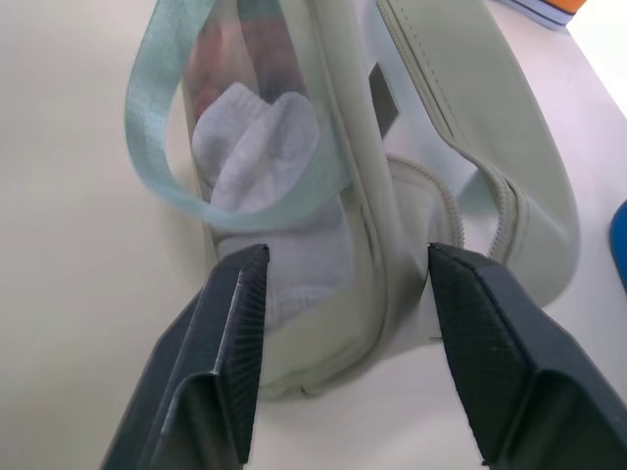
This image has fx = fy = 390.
Prompt: distance from the spot at (512, 333) to the spot at (474, 117)? I need it in inches.
Response: ~3.6 in

Prompt: is the camera less than 2 in away from the spot at (317, 57)
Response: Nope

Prompt: So how far away from us is the spot at (474, 117) in this picture? I need it in inches.
Response: ~5.2 in

